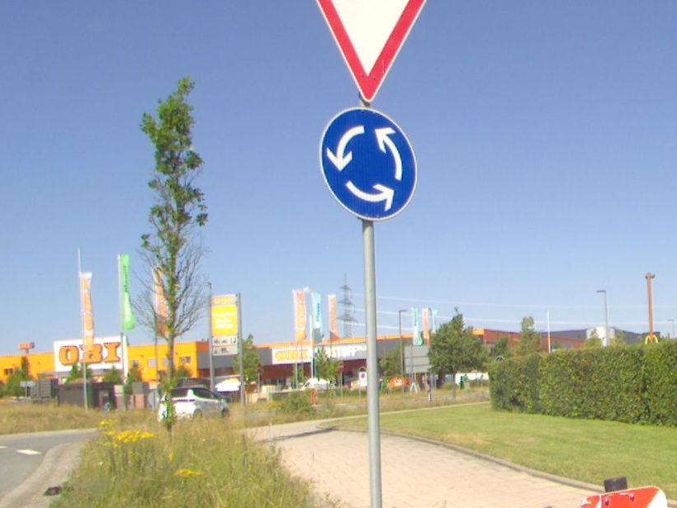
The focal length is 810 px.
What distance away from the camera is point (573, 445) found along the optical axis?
12170 mm

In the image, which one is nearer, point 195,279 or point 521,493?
point 521,493

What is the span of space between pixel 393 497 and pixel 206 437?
6.66m

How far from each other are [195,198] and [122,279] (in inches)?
1579

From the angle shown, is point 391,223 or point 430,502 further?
point 430,502

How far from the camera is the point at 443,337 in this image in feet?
147

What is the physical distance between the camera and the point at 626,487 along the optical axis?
7680 mm

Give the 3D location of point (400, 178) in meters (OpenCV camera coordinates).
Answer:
(0.35, -0.40, 4.59)

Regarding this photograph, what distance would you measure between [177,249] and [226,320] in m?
40.0

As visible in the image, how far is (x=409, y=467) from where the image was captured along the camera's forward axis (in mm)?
11007

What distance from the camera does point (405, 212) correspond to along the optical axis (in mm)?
4679

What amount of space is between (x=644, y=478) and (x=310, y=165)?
5.73m

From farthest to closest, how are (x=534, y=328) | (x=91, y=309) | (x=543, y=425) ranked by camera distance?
(x=534, y=328), (x=91, y=309), (x=543, y=425)

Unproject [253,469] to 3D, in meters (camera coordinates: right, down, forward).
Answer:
(-0.90, 2.22, 8.86)

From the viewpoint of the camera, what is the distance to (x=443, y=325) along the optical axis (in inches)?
1748

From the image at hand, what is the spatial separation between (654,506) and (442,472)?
3753 mm

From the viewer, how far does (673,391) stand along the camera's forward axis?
13825mm

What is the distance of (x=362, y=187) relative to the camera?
4477mm

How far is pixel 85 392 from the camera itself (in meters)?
50.3

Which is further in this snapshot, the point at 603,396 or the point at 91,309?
the point at 91,309

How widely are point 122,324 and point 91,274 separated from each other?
416 centimetres

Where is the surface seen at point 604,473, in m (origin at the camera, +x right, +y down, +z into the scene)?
(3.01, 2.39, 8.72)

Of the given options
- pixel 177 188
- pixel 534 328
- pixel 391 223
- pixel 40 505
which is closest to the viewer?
pixel 391 223
